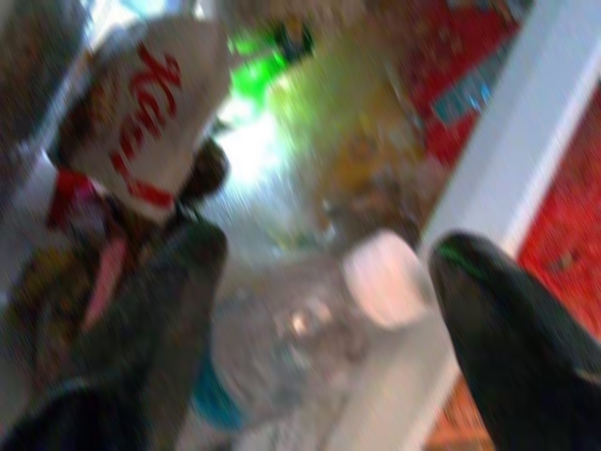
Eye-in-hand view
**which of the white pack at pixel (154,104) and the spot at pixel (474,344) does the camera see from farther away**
The white pack at pixel (154,104).

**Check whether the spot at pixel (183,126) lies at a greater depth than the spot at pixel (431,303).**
Yes

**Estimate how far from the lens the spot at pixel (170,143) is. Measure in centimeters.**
About 29 centimeters.

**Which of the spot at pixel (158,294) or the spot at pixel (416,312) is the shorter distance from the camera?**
Closer: the spot at pixel (158,294)

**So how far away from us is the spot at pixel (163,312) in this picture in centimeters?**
Its depth is about 6 centimeters.

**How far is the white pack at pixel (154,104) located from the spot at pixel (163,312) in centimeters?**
Close to 27 centimeters.

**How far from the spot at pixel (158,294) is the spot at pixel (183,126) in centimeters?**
I'd say 24 centimeters.

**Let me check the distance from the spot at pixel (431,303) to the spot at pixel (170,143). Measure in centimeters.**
I'd say 24 centimeters.

